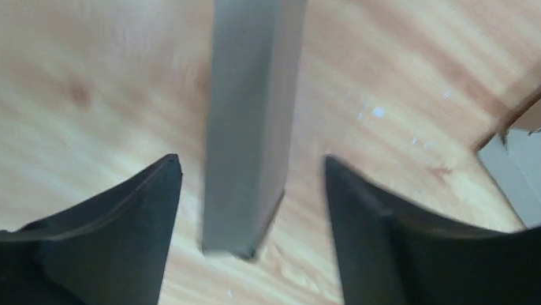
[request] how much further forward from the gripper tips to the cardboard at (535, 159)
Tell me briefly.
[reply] 0.070 metres forward.
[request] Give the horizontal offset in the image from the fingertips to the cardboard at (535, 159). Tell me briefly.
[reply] 0.233 metres to the right, approximately.
